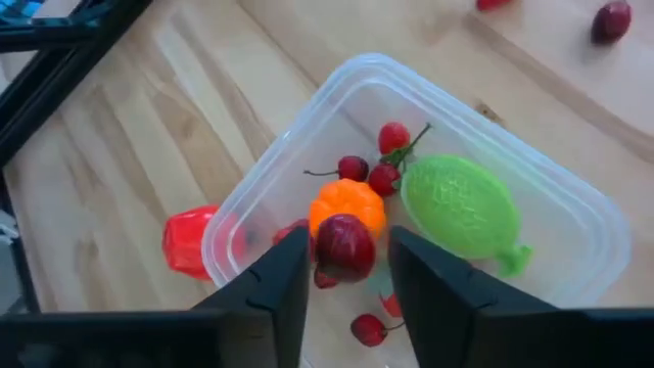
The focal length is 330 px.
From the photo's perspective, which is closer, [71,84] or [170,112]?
[170,112]

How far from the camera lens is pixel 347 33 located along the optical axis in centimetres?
28.7

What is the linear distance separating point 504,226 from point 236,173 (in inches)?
8.45

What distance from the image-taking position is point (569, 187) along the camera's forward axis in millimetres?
148

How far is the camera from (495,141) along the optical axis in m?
0.166

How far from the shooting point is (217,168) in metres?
0.307

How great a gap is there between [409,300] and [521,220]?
0.527 feet

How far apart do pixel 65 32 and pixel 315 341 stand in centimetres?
42.0

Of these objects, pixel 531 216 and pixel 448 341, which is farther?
pixel 531 216

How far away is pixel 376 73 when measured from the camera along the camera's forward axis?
19.9 centimetres

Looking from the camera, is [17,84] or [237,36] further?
[17,84]

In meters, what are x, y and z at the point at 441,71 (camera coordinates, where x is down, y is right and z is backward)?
(-0.084, 0.088, -0.250)

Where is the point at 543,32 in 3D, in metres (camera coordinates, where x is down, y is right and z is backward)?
(-0.105, 0.153, -0.230)

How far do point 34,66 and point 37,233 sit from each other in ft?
0.673

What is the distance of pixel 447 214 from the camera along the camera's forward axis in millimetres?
182

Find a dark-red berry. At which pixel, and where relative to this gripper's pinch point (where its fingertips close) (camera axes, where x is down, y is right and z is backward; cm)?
(344, 245), offset (0.2, -0.4, -0.1)

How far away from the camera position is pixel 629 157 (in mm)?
197

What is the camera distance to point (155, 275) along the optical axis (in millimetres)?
306

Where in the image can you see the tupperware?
[572,219]
